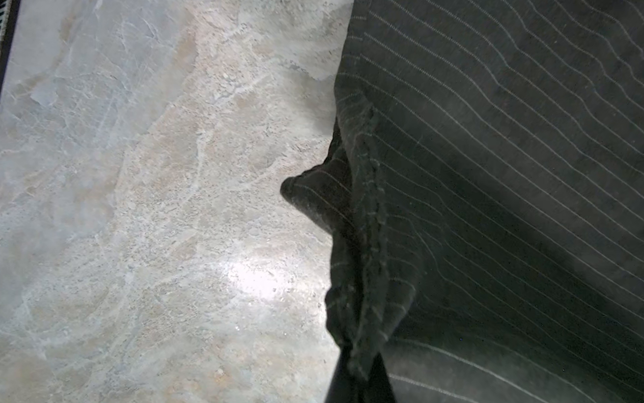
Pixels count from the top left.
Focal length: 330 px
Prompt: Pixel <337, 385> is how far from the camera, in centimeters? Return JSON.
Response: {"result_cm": 8.0}

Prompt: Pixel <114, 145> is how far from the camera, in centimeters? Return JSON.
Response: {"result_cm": 23.8}

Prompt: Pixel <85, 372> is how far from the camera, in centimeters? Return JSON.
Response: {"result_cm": 28.2}

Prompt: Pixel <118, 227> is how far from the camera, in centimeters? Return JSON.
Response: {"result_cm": 25.2}

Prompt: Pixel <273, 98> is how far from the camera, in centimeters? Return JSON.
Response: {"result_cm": 22.1}

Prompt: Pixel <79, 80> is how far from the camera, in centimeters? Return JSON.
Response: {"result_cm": 22.9}

